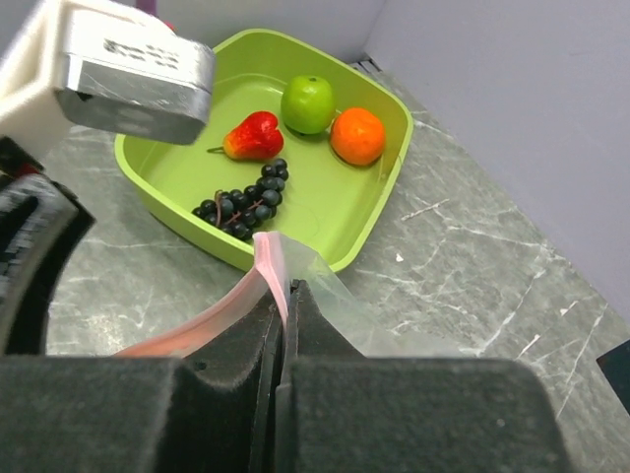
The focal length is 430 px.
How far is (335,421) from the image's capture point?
31 mm

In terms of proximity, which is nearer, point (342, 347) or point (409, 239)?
point (342, 347)

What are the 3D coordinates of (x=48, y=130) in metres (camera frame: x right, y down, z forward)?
(-0.077, -0.031, 0.121)

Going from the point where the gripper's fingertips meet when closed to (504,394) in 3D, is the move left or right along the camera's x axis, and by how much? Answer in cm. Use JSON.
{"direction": "right", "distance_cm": 2.3}

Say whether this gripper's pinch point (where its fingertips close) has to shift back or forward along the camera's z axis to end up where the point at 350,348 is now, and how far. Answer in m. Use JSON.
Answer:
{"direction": "back", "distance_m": 0.062}

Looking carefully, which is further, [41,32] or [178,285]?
[178,285]

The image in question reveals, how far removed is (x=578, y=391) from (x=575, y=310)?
123mm

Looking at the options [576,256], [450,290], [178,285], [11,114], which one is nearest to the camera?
[11,114]

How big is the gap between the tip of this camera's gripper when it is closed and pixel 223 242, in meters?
0.265

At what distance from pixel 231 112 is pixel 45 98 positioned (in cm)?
50.7

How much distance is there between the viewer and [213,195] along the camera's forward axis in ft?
1.680

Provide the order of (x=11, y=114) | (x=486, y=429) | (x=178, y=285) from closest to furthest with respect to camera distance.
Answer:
(x=486, y=429) → (x=11, y=114) → (x=178, y=285)

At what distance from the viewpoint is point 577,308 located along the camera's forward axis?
0.612 metres

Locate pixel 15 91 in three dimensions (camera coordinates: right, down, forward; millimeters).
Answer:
(-80, -39, 111)

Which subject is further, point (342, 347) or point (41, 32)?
point (41, 32)

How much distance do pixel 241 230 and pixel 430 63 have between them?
48.7cm

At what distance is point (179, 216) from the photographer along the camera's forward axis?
0.402m

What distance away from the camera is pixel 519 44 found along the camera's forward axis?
2.027 feet

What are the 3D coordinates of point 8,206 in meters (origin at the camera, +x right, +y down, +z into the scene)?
(-0.070, -0.007, 0.095)

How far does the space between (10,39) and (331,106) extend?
377mm

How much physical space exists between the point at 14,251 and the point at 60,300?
0.348m

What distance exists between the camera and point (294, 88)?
576mm

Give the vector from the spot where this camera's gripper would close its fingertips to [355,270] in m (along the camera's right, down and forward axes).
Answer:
(0.058, 0.023, 0.375)

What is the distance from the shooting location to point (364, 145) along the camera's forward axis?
0.590m

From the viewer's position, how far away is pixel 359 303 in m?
0.500

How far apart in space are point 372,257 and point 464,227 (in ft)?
0.570

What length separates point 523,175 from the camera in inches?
26.73
